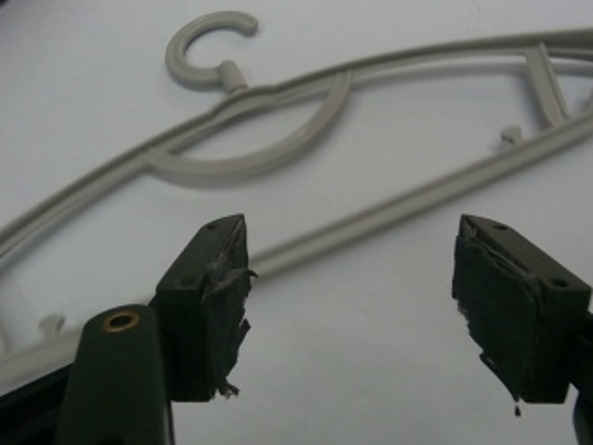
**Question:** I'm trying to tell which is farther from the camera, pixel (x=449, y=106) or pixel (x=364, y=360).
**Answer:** Pixel (x=449, y=106)

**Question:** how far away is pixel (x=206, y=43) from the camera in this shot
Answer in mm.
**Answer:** 263mm

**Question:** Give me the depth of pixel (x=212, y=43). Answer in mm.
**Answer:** 263mm

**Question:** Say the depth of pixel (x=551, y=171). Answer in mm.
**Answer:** 190mm

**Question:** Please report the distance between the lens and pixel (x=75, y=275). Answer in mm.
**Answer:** 201mm

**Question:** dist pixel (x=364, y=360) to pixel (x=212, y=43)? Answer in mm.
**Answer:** 215mm

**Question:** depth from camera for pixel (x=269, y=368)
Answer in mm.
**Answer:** 169mm

